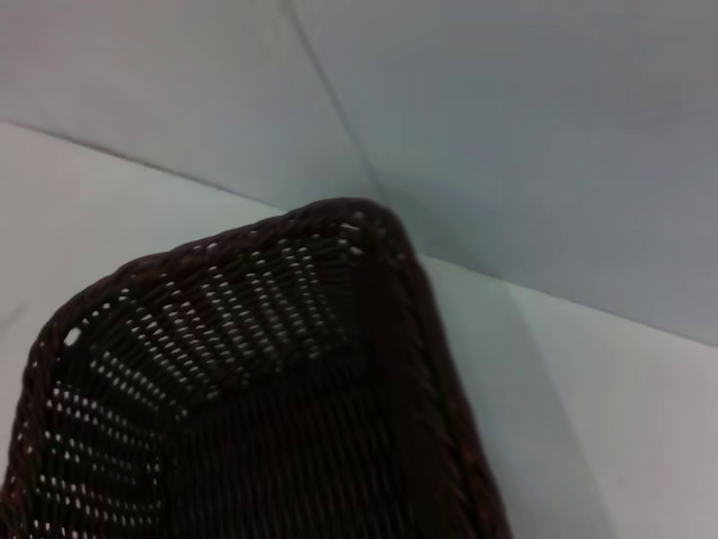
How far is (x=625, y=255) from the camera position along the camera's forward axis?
32.7cm

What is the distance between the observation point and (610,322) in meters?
0.381

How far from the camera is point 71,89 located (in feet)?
1.766

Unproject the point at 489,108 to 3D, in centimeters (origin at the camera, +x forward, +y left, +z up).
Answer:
(29.0, -5.2, 6.9)

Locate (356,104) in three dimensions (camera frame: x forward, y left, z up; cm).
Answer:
(34.3, 0.5, 8.4)

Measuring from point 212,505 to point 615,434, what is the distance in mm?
228

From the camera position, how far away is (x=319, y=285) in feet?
1.302

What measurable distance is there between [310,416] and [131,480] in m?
0.109

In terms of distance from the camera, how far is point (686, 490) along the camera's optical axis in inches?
12.72

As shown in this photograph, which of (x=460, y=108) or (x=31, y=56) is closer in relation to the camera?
(x=460, y=108)

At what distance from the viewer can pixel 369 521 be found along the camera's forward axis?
36.4cm

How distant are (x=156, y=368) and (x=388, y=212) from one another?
7.08 inches

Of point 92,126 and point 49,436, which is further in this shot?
point 92,126

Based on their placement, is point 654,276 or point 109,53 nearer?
point 654,276

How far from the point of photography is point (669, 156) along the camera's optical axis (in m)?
0.258

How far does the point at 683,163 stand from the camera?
0.257 meters

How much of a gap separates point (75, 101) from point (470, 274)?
1.173 ft

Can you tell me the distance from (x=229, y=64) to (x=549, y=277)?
0.215 m

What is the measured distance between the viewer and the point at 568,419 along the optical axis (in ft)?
1.180

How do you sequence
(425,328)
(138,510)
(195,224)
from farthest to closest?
(195,224)
(138,510)
(425,328)

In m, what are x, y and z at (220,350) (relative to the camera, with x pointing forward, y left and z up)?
(0.423, 0.091, -0.050)

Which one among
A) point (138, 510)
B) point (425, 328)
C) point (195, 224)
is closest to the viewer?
point (425, 328)

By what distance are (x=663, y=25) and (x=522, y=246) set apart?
0.563 ft
